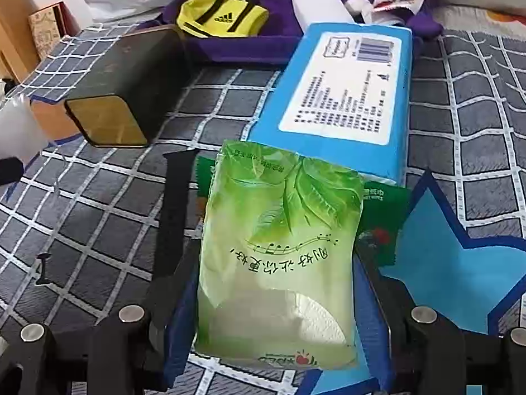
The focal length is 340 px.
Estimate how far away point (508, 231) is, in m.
0.17
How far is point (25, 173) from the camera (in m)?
0.30
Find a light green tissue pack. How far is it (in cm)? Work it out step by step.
Location: (281, 213)
Edge pixels: (201, 251), (351, 259)
Apparent span = √((351 - 201)² + (259 - 251)²) = 150 px
True span ≈ 4.7 cm
Depth = focal length · true span / apparent span = 340 · 4.7 / 150 = 10.7 cm
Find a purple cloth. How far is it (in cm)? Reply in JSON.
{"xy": [278, 38], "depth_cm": 31.5}
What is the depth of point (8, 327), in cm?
18.1
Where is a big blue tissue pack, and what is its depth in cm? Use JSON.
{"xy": [337, 106], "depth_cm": 20.3}
